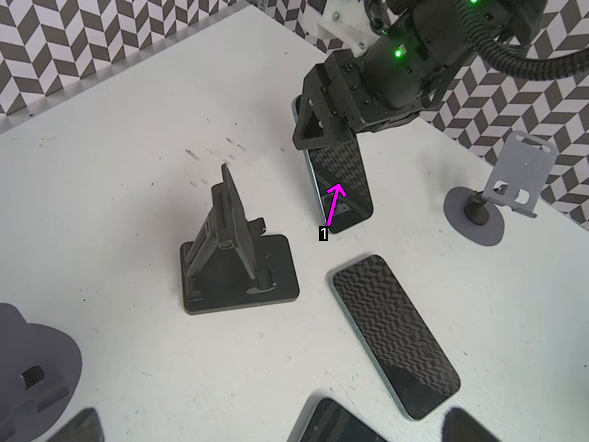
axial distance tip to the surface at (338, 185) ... 29.8 cm.
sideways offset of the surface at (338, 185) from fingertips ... 8.4 cm to the right.
